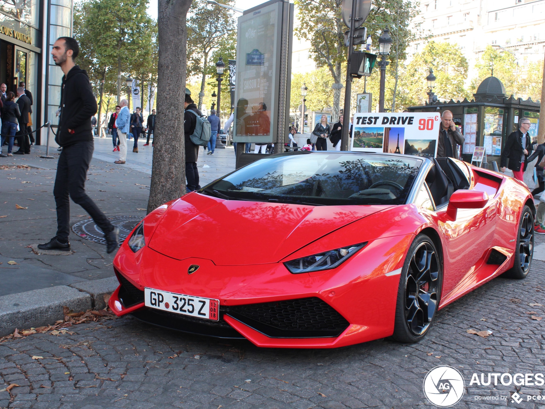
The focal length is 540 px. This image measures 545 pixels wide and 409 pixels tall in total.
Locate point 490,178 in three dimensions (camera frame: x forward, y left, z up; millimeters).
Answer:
(5131, -2058, 246)

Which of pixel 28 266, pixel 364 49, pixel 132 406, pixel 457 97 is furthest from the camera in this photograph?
pixel 457 97

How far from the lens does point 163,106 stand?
5.84 meters

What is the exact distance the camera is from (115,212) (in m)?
7.05

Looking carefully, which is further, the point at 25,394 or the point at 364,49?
the point at 364,49

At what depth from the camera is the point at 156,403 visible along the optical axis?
2426 mm

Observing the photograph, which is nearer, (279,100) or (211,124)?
(279,100)

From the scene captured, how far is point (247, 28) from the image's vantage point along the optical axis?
7.80m

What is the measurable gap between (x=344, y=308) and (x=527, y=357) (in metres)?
1.21

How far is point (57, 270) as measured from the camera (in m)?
4.31

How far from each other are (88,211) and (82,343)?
1.71 meters

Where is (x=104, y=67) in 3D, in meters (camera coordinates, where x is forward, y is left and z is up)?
(51.39, 15.90, 12.95)

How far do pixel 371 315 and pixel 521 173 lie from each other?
10386mm

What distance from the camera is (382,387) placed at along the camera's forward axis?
267 cm

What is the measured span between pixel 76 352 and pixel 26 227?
3.28 m

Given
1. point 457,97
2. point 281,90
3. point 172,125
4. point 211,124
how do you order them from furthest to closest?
1. point 457,97
2. point 211,124
3. point 281,90
4. point 172,125

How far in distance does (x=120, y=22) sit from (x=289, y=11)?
40840mm

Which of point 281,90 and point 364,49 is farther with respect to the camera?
point 364,49

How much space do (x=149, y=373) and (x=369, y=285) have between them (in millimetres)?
1218

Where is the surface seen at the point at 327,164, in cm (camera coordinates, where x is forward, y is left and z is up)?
(419, -42, 31)

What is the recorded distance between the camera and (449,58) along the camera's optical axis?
61.9 meters

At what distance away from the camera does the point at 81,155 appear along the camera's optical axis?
4.65 meters

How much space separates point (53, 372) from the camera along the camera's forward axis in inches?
107
